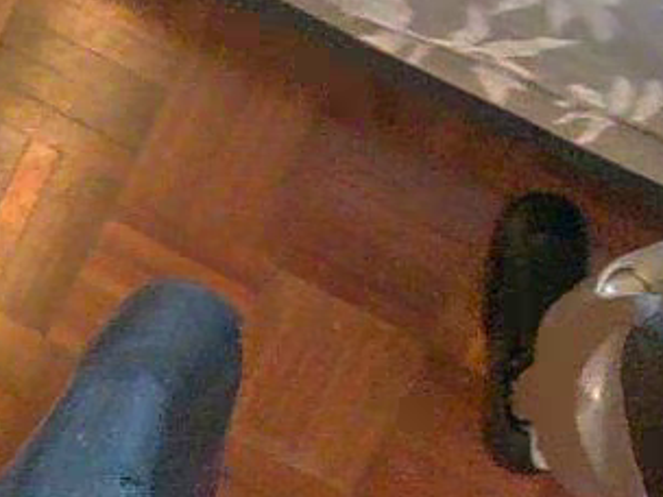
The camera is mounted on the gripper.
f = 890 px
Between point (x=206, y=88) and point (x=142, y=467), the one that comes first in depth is point (x=142, y=467).
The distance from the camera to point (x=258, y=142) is 65.5 centimetres.
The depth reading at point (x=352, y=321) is 66.2 centimetres.
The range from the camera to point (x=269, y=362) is 66.7 centimetres.
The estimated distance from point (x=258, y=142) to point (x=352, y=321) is 15.1 centimetres.
